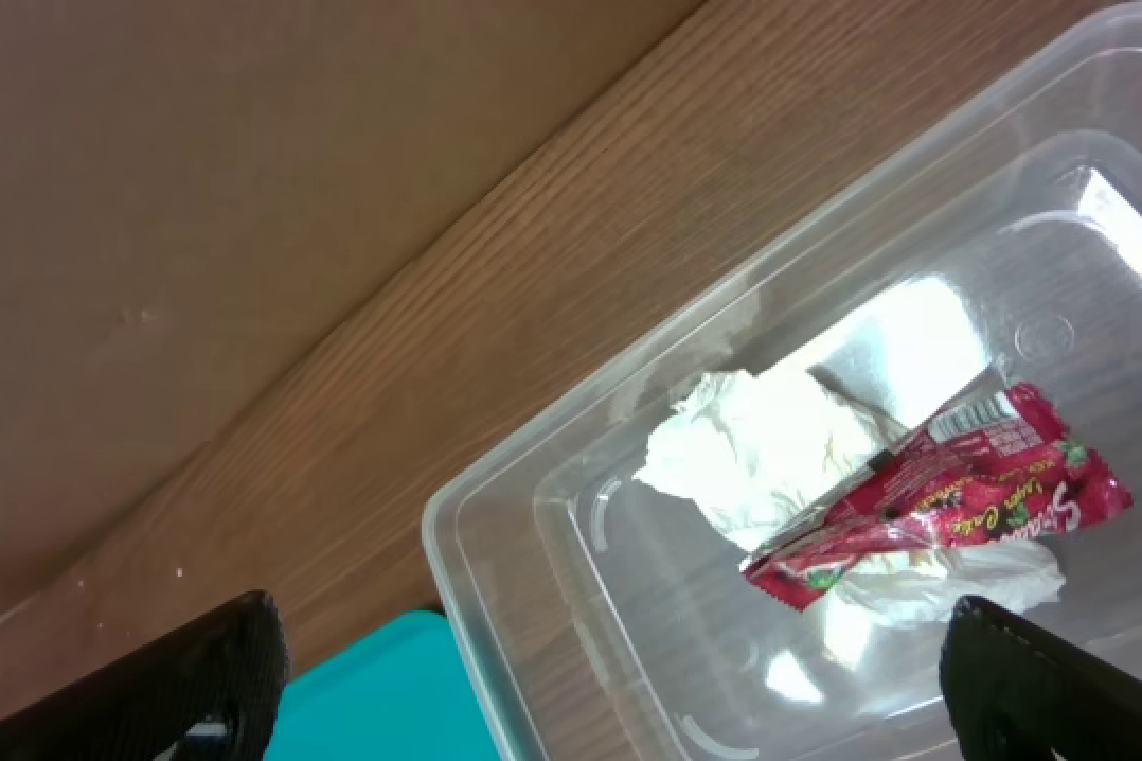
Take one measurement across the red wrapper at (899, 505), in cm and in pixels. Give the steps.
Actual span ≈ 12.6 cm
Opposite edges: (752, 555), (1081, 445)
Span in the image = √((1081 - 752)² + (555 - 445)²) = 347 px
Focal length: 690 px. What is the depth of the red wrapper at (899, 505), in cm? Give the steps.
Distance from the camera = focal length × actual span / span in the image = 690 × 12.6 / 347 = 25.1 cm
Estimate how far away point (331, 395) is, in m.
0.491
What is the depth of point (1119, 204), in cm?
26.9
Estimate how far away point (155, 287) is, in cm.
37.8
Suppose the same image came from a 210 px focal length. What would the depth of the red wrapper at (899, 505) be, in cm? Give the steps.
Distance from the camera = focal length × actual span / span in the image = 210 × 12.6 / 347 = 7.6 cm
